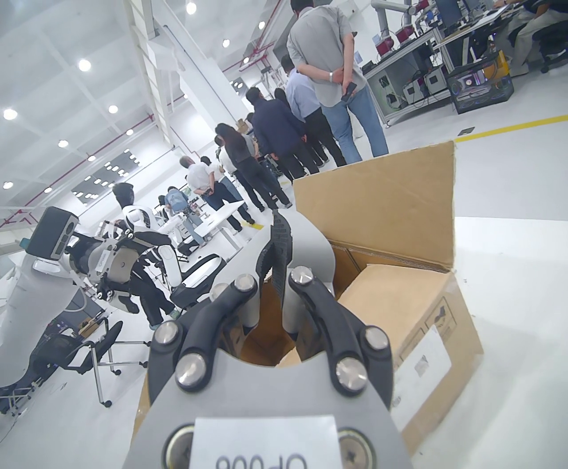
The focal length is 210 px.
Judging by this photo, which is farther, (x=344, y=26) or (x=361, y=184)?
(x=344, y=26)

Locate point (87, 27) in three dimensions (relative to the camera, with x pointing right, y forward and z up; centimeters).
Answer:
(-273.5, 279.0, 294.4)

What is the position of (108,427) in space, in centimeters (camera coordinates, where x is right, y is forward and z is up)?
(-132.0, 155.8, -162.4)

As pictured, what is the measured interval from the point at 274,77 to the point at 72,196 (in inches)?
256.23

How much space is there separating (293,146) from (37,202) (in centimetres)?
683.7

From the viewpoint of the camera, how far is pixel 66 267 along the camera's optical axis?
1.133 ft

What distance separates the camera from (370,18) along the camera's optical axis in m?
3.96

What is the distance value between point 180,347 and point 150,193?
697.2cm

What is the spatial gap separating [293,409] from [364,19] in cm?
622.9

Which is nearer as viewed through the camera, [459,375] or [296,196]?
[459,375]

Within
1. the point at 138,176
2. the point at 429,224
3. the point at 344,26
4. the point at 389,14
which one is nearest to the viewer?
the point at 429,224

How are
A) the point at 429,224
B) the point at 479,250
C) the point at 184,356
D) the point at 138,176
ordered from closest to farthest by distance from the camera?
the point at 184,356 → the point at 429,224 → the point at 479,250 → the point at 138,176

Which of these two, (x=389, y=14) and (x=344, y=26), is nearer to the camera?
(x=344, y=26)

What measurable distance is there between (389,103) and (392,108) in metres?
0.08

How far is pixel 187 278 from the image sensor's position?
2.33 metres

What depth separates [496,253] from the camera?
0.32 metres

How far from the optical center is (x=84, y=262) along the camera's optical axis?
1.104 feet

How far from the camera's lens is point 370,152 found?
3.02 meters

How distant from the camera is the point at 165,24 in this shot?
3.32 meters

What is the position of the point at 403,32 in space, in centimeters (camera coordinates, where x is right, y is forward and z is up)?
(192.1, 283.9, 285.5)

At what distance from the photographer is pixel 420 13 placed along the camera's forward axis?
2596 mm

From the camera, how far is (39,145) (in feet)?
13.26

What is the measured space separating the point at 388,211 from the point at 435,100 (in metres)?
3.77
